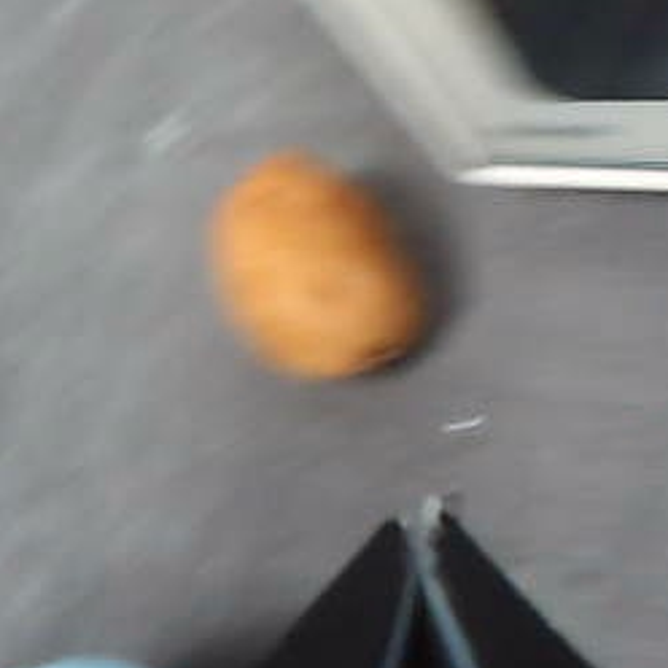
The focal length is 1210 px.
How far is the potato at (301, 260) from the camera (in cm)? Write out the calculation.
Real size ~ 8.4 cm
Edges: (234, 184), (392, 362)
Size in pixels = sqrt((392 - 234)**2 + (362 - 184)**2) = 238 px
Distance = focal length * real size / size in pixels = 1210 * 8.4 / 238 = 42.7 cm
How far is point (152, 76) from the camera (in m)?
0.573
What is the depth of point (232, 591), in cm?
41.3
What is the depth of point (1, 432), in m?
0.495
